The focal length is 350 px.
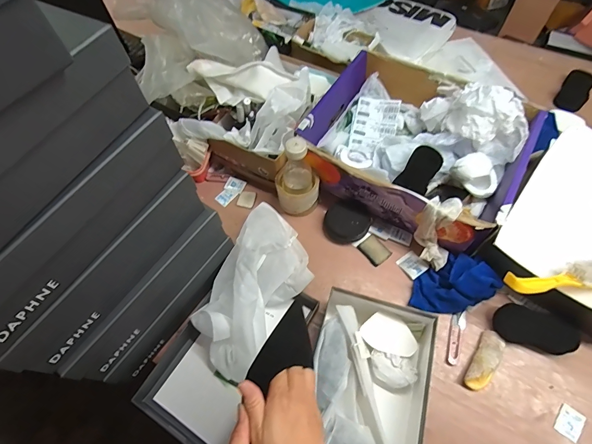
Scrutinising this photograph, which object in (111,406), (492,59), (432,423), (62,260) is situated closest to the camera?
(62,260)

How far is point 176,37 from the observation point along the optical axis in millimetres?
784

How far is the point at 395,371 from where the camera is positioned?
0.570 metres

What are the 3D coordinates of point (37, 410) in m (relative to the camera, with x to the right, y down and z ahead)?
(-0.855, 0.622, 1.141)

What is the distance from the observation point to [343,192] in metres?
0.726

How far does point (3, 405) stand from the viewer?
3.646 feet

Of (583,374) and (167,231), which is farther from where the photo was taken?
(583,374)

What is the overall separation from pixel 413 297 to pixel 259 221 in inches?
12.80

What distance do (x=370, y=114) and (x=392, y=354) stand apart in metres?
0.541

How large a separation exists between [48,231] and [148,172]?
11.9 cm

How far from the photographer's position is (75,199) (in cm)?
34.9

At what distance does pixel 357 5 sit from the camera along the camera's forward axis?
3.522ft

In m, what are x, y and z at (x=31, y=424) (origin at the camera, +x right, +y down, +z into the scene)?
(-0.867, 0.663, 1.132)

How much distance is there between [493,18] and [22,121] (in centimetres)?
266.7

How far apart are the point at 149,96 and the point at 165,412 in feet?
2.028

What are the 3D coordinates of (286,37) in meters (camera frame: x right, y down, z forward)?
(-0.025, -0.507, 0.948)

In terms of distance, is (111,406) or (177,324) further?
(111,406)

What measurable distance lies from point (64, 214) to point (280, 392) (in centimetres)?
29.1

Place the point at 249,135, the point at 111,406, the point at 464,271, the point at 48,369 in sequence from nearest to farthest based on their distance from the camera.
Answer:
1. the point at 48,369
2. the point at 464,271
3. the point at 249,135
4. the point at 111,406

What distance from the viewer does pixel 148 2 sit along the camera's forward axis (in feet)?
2.592

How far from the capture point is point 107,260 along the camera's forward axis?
424mm

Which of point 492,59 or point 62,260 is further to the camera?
point 492,59

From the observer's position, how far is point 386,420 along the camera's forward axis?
56.1 centimetres
